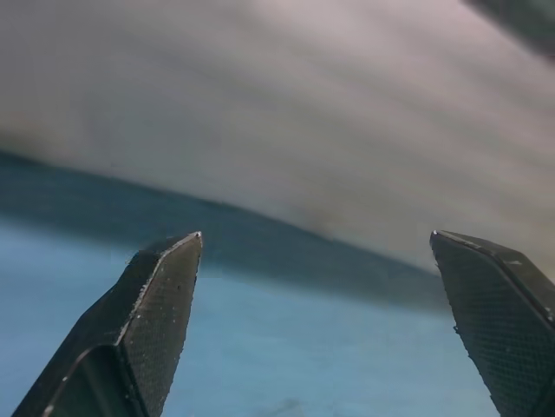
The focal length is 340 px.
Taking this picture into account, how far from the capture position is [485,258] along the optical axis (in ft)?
0.256

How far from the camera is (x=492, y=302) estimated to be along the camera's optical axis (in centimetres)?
7.5

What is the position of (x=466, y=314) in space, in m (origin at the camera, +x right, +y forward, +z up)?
(0.047, 0.085, -0.025)

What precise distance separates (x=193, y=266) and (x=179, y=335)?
0.066 ft

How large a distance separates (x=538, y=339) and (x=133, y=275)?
0.261ft

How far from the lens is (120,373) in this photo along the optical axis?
0.060 m

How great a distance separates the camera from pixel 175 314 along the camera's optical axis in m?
0.083

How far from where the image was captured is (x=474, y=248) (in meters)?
0.082

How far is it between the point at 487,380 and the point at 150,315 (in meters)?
0.076

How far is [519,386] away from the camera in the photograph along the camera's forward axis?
6.7 cm

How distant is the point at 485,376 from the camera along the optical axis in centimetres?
7.7

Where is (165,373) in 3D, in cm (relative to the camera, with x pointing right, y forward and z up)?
(-2.6, 7.6, -3.6)

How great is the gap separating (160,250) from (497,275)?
0.250 feet

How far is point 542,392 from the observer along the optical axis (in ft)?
0.210

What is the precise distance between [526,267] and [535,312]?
0.014 metres

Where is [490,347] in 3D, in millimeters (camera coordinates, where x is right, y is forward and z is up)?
(47, 75, -30)

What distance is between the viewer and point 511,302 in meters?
0.069
